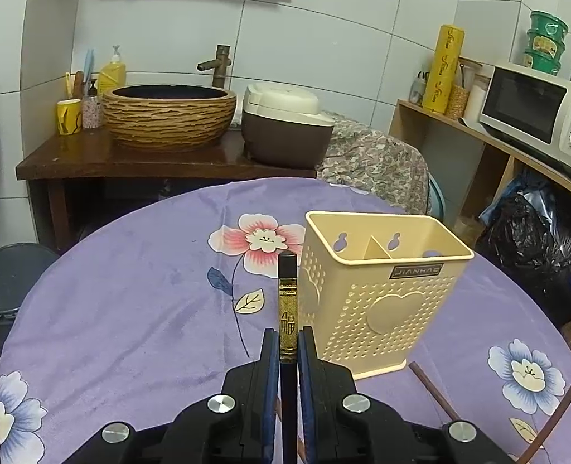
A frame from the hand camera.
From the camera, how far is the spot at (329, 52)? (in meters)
Close to 1.172 meters.
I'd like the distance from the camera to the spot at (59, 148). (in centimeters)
I'd estimate 78.4 centimeters.
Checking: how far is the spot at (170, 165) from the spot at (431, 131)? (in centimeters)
Straight line: 115.2 centimeters.
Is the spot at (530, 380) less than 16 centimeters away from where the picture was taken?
No
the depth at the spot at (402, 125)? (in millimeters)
1385 millimeters from the camera.
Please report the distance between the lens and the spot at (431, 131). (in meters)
Roughly 1.395 meters from the viewpoint.
